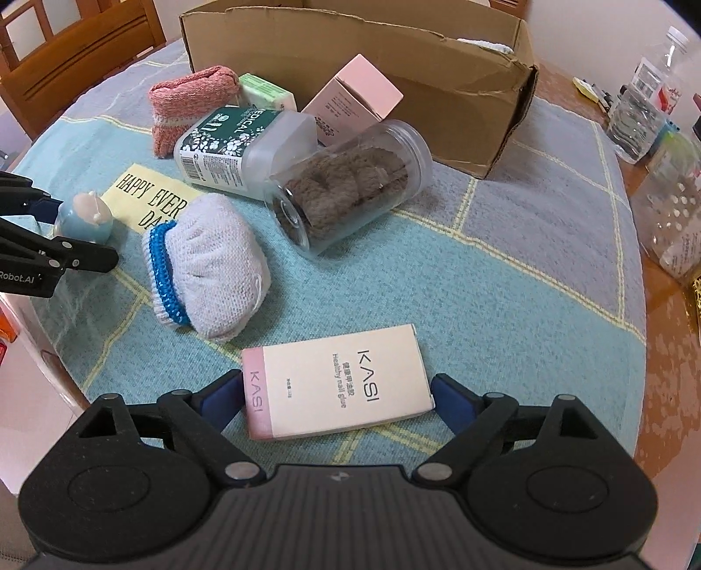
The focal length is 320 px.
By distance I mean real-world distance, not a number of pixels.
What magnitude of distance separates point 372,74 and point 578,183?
223 mm

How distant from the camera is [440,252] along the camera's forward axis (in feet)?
0.630

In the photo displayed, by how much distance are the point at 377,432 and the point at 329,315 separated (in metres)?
0.066

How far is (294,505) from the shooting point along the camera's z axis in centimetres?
4.7

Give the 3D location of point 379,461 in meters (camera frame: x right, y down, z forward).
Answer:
(0.019, 0.076, 0.141)

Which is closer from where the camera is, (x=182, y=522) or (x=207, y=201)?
(x=182, y=522)

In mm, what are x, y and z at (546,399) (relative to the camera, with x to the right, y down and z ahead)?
(118, 56, 154)

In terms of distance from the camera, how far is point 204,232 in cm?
14.8

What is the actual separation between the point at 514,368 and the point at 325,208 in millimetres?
135

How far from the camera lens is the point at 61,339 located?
0.159 metres

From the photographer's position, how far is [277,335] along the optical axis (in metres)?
0.168

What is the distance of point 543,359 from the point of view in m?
0.164

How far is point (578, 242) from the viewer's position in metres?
0.201

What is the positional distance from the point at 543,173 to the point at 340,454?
0.275m

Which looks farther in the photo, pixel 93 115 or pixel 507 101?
pixel 93 115

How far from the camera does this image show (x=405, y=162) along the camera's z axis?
0.175 m

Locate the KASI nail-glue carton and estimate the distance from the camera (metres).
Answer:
(337, 384), 0.126 metres

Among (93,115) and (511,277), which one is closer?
(511,277)
